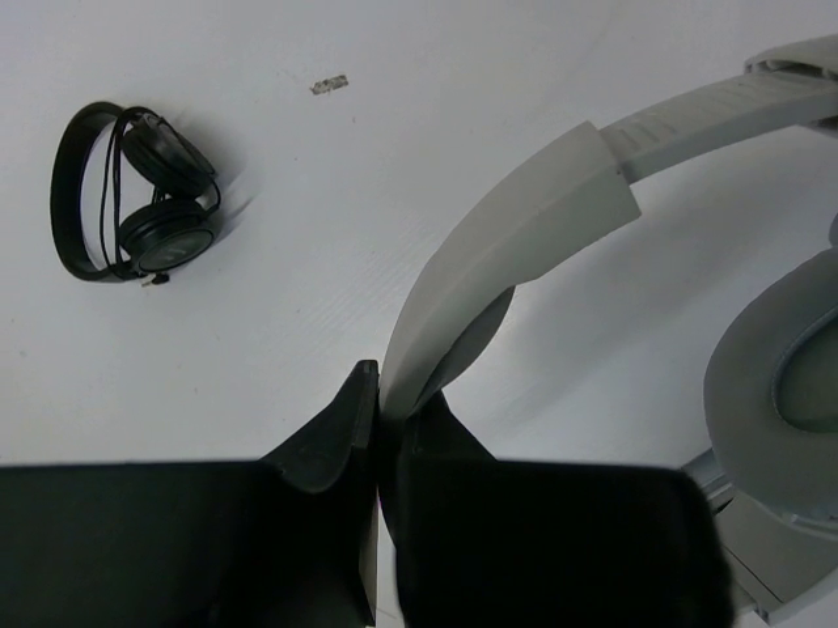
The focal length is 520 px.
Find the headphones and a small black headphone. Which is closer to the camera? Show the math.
Headphones: pixel (773, 372), depth ≈ 18.2 cm
Small black headphone: pixel (166, 232), depth ≈ 38.4 cm
Compare the depths: 18.2 < 38.4
Closer to the camera: headphones
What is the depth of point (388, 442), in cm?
10.6
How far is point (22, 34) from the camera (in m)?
0.480
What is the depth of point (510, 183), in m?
0.091
